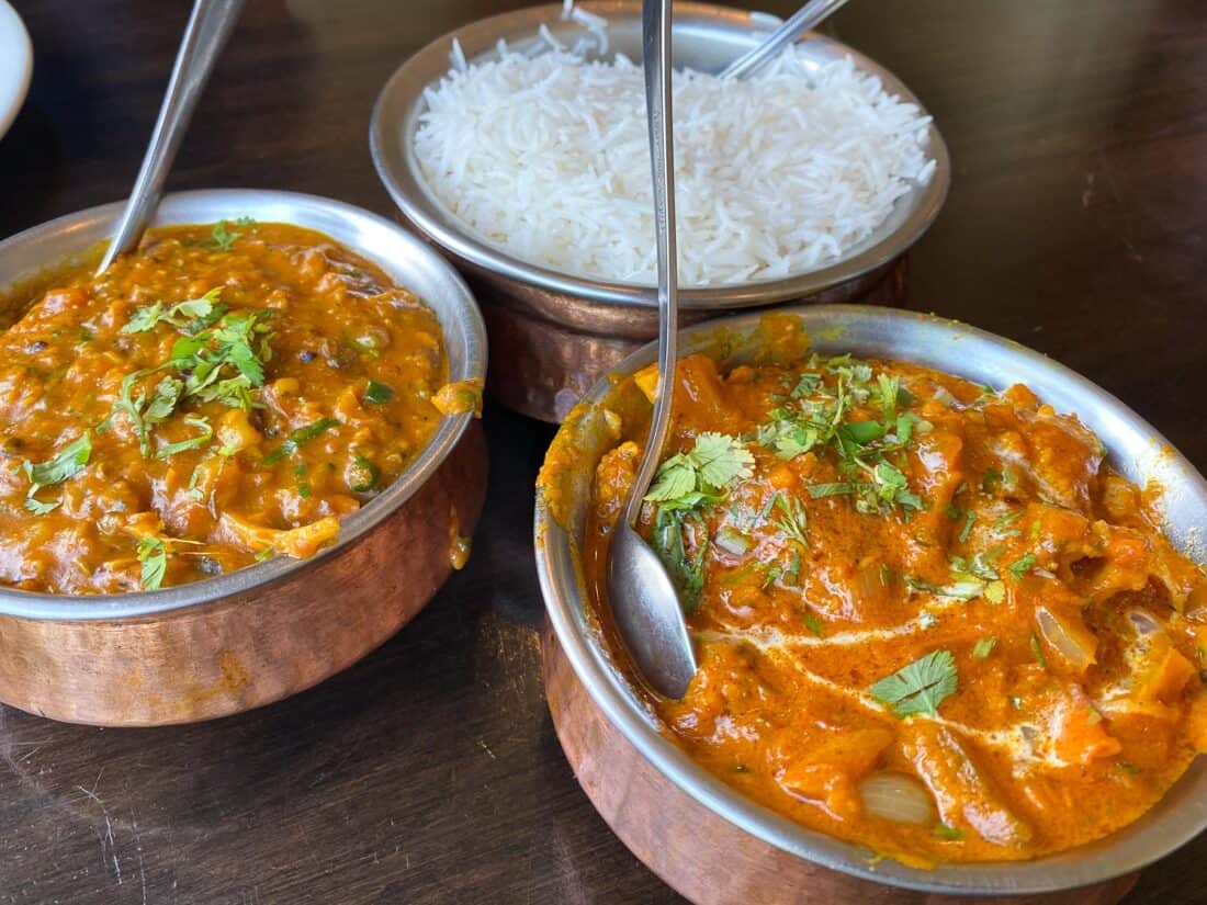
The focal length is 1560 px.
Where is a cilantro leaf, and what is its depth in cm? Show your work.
Position in the image: (179, 314)
Endpoints: (122, 327), (221, 305)
Size in the image = sqrt((221 - 122)^2 + (327 - 305)^2) = 101 px
Physical size ≈ 2.3 cm
Distance from the camera = focal length * physical size / size in the image = 1560 * 2.3 / 101 = 35.5 cm
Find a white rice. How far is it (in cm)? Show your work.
Position in the image: (726, 163)
Endpoints: (415, 148), (929, 173)
Size in the image = sqrt((929 - 415)^2 + (173 - 148)^2) = 515 px
Physical size ≈ 13.6 cm
Distance from the camera = focal length * physical size / size in the image = 1560 * 13.6 / 515 = 41.2 cm
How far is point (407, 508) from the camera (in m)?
0.317
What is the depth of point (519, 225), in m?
0.393
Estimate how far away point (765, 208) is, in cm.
40.1
